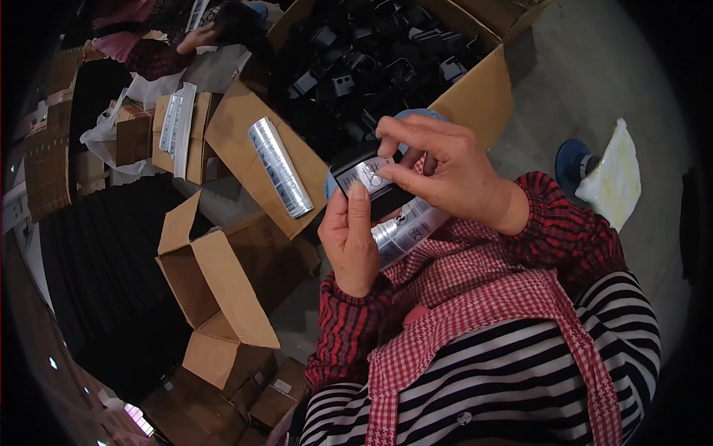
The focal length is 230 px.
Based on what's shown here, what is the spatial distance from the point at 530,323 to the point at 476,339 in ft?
0.193

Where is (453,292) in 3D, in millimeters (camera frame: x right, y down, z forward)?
(161, 102, 323)

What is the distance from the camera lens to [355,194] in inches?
8.81

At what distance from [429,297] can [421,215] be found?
0.422 ft

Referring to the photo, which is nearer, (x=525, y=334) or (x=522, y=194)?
(x=525, y=334)

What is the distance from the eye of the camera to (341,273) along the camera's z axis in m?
0.233

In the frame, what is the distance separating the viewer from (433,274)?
352 mm

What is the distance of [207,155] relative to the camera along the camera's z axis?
2.243ft

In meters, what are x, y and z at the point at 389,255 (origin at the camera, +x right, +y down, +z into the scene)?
(0.065, 0.047, 0.377)

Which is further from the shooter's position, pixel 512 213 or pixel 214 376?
pixel 214 376

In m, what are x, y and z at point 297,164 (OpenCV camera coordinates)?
(-0.140, -0.164, 0.573)

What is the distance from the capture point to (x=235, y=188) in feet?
3.330

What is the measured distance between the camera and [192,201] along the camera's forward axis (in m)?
0.513

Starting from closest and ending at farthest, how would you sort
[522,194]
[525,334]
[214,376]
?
[525,334], [522,194], [214,376]

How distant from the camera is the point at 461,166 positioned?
0.522ft

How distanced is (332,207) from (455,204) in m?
0.119

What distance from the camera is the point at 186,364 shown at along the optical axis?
0.508 meters

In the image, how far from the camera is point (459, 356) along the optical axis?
18.9 centimetres

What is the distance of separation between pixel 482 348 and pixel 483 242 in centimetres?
19.5

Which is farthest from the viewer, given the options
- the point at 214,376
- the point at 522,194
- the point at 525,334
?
the point at 214,376

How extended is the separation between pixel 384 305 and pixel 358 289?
0.130ft

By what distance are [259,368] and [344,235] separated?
4.875 feet
